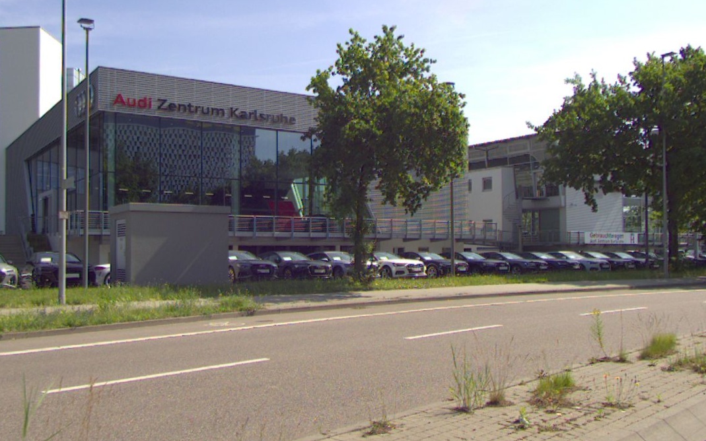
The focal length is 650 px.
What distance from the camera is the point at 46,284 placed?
1768cm

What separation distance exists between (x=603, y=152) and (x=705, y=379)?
3046 centimetres

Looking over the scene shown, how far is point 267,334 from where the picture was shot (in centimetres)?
1068

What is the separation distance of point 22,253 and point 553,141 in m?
30.3

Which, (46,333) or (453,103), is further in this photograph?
(453,103)

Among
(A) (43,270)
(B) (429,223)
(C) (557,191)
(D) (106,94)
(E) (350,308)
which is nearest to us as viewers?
(E) (350,308)

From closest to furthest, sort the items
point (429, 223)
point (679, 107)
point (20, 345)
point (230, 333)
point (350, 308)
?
point (20, 345)
point (230, 333)
point (350, 308)
point (679, 107)
point (429, 223)

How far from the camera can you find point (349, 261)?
2369 cm

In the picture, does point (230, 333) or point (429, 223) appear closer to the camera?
point (230, 333)

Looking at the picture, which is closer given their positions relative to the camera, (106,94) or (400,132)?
(400,132)

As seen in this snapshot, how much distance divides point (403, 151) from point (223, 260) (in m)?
7.20

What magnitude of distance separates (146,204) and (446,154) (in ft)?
33.2

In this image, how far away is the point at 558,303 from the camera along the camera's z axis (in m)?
16.7

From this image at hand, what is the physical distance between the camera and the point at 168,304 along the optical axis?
14.6 meters

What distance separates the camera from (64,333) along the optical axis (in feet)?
36.1

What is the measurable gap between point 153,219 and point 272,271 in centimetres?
507

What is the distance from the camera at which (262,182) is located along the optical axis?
60.9 m

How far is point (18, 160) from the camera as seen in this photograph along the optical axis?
5564cm

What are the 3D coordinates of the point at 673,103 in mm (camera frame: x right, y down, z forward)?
(14906, -5277, 33180)

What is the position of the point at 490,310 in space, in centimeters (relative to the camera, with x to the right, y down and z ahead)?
(295, 190, 1479)

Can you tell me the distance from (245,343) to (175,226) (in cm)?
1284

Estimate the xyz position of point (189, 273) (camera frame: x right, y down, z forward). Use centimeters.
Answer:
(-565, 178, 2194)

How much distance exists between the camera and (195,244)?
22.1 metres
